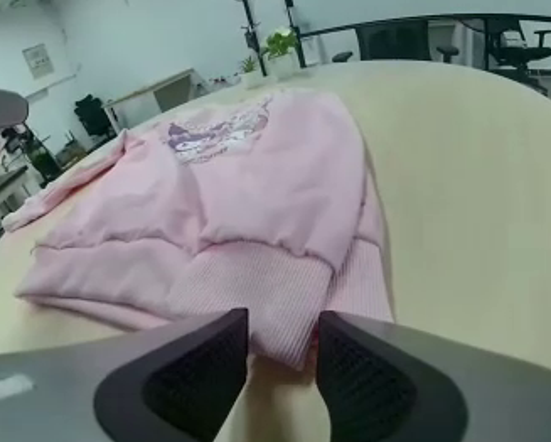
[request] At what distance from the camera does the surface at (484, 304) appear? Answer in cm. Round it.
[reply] roughly 10 centimetres
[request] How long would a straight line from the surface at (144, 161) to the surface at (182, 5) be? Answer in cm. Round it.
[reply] roughly 358 centimetres
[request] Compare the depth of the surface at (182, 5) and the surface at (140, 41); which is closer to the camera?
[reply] the surface at (182, 5)
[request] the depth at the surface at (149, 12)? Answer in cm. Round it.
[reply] roughly 267 centimetres
